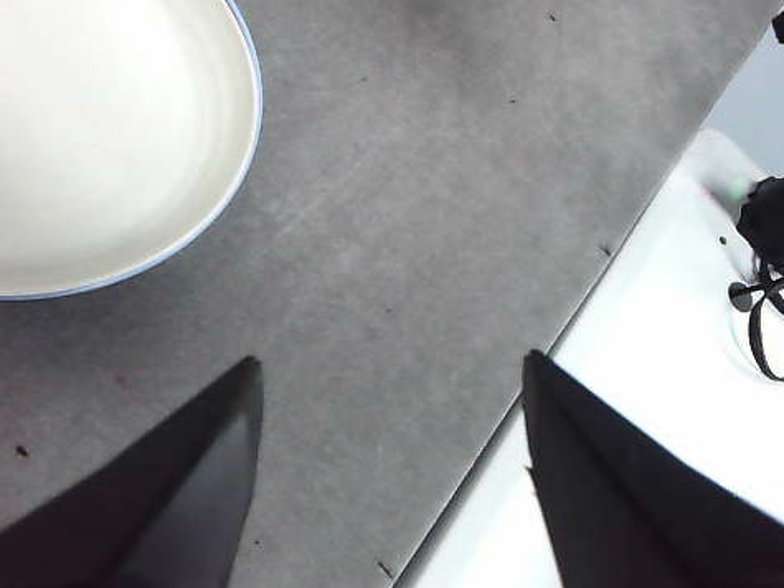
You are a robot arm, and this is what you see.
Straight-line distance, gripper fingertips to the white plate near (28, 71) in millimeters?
267 mm.

